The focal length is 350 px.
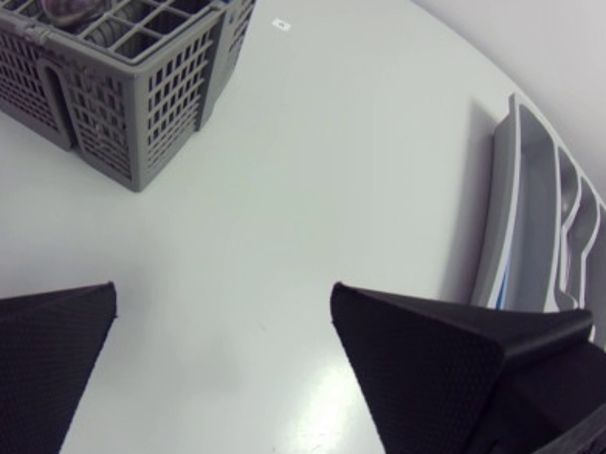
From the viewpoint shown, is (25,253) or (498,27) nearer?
(25,253)

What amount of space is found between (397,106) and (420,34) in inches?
7.32

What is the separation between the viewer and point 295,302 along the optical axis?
229 mm

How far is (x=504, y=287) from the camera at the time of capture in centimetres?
30.8

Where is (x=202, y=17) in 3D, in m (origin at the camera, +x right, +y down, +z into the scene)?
(-0.041, -0.092, 0.131)

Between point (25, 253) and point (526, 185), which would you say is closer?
point (25, 253)

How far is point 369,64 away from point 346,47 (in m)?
0.031

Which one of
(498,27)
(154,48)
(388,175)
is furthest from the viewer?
(498,27)

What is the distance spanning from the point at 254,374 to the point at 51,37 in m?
0.210

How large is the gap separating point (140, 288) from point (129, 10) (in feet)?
0.514

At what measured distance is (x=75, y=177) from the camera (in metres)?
0.198

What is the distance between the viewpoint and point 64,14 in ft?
0.324

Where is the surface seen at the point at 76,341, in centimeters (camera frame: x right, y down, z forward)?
(-5.3, 3.0, 7.0)

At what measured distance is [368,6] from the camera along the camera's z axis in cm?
40.8

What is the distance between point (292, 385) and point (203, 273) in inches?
3.61

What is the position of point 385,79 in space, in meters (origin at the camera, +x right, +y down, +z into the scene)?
(0.094, -0.154, 0.350)

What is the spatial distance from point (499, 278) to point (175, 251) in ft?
0.807

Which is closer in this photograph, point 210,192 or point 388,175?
point 210,192

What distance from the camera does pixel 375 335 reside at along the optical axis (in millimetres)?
83

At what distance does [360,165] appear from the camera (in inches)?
11.46

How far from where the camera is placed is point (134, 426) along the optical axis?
0.165 meters

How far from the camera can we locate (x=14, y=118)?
7.42 inches

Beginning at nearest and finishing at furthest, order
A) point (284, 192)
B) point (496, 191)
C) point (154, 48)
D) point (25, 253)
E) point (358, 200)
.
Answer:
point (154, 48) < point (25, 253) < point (284, 192) < point (358, 200) < point (496, 191)
